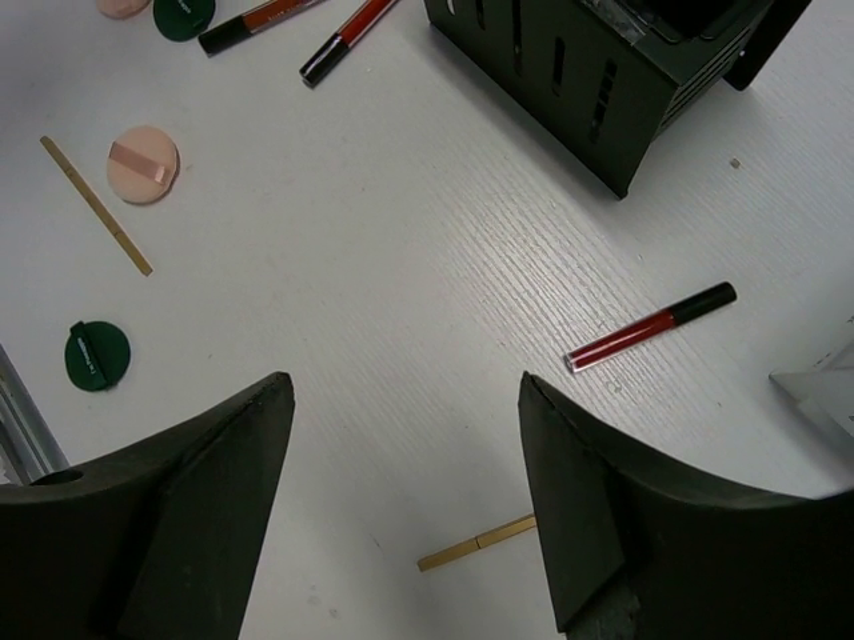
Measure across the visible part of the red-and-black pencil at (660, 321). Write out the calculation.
True size ≈ 10.6 cm
Edge pixels: (566, 365), (733, 289)
Size in pixels = √((733 − 566)² + (365 − 289)²) = 183 px
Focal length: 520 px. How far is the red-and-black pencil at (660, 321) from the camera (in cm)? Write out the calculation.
Distance = focal length × true size ÷ size in pixels = 520 × 10.6 ÷ 183 = 30.1 cm
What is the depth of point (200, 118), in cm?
39.4
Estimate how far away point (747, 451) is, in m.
0.30
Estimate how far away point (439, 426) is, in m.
0.33
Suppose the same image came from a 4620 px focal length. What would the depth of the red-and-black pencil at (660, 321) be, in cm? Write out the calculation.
Distance = focal length × true size ÷ size in pixels = 4620 × 10.6 ÷ 183 = 267.6 cm
